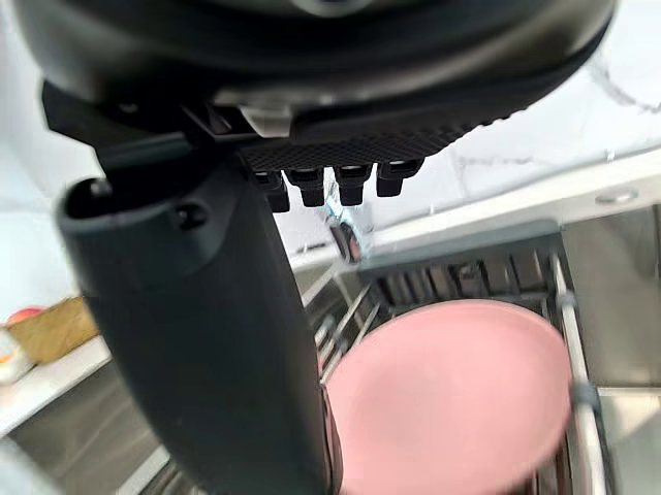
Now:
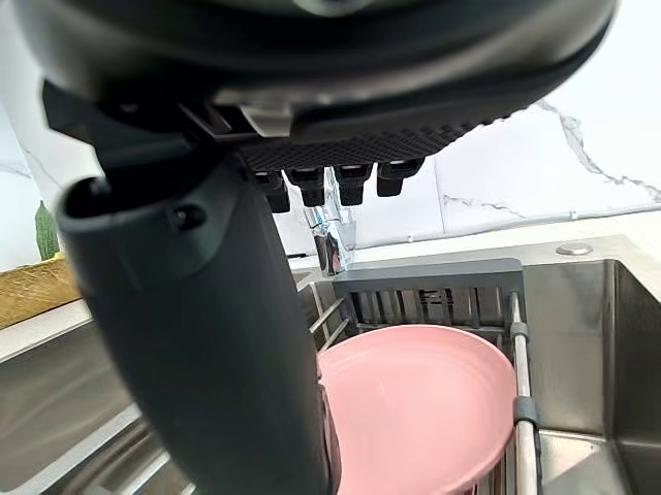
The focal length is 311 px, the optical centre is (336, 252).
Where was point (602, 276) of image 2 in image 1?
[653, 222]
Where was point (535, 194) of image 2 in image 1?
[562, 140]
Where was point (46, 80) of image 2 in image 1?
on the gripper
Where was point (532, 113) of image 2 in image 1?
hidden
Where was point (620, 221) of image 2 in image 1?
out of view
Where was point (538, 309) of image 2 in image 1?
[584, 268]
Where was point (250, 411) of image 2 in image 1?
on the gripper
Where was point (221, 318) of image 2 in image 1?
on the gripper
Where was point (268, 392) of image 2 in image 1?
on the gripper
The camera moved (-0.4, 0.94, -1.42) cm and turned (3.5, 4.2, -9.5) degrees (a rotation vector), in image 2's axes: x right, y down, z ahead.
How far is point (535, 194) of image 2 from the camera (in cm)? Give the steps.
Match in image 1: (562, 140)
Lens distortion: small
With the camera's turn undone = (562, 140) rotated by (-3.5, -4.2, 9.5) degrees = (538, 200)
Disparity in y = 200 - 194 = 6 px, too small to triangulate
Estimated depth ~ 40.1 cm
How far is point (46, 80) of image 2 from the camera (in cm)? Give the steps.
Match in image 1: it moves with the camera, so can't triangulate
Estimated depth ~ 4.7 cm
